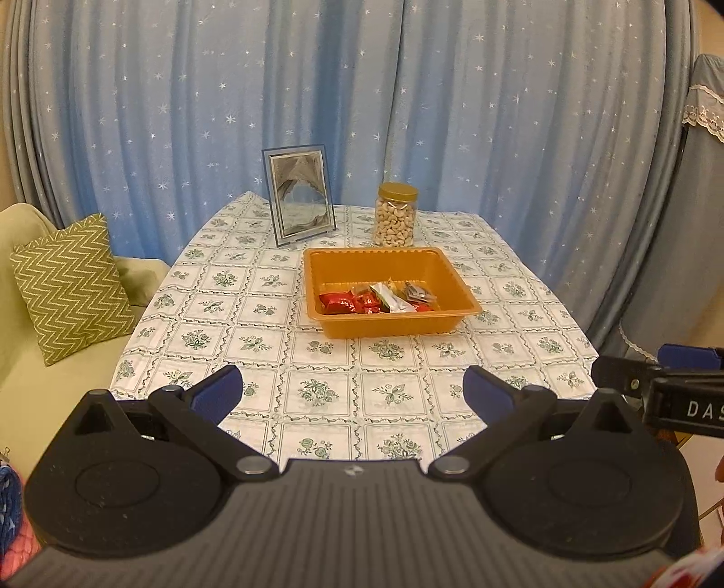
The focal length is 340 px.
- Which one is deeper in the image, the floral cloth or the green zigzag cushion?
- the green zigzag cushion
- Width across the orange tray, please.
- roughly 271 millimetres
